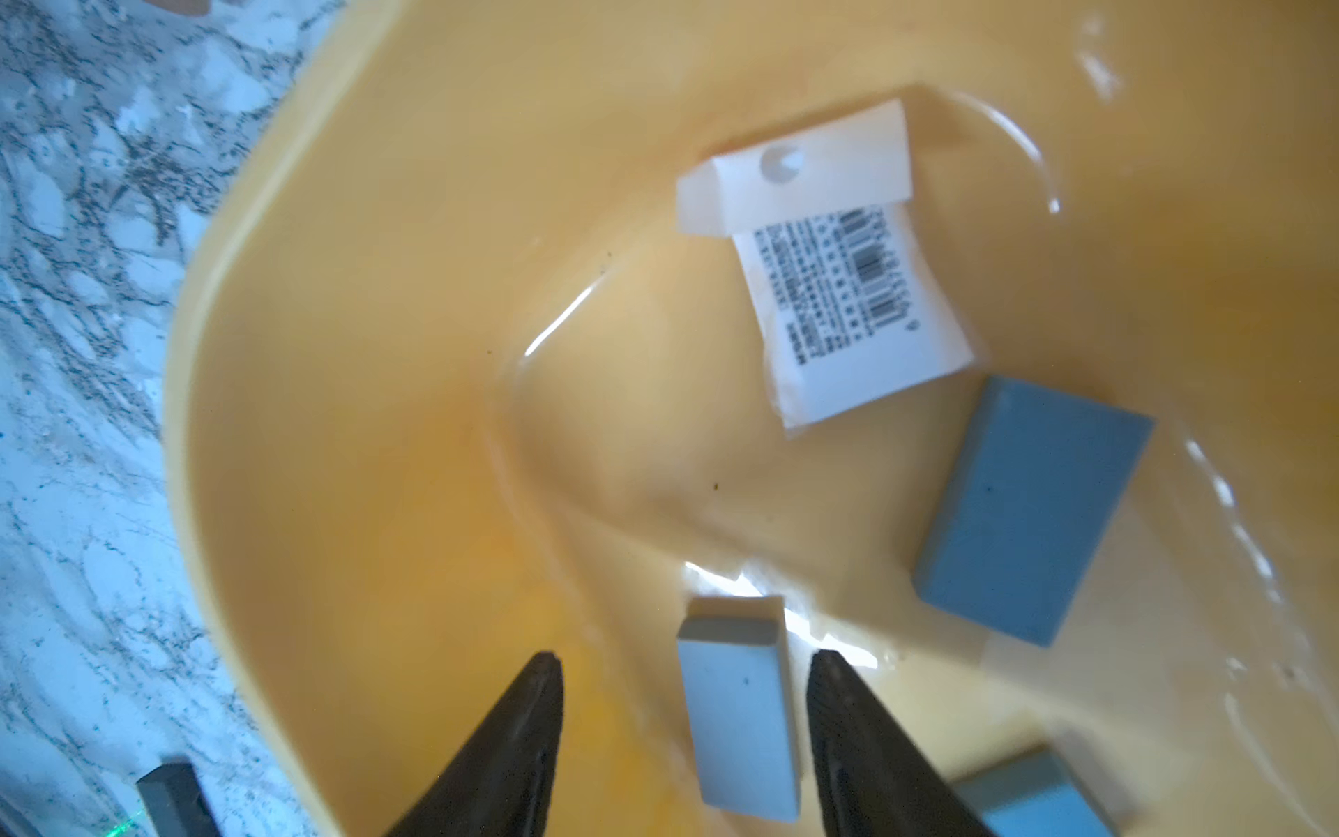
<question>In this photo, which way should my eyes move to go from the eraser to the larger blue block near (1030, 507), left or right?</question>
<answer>Right</answer>
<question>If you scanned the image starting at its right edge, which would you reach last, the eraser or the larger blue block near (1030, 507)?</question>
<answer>The eraser</answer>
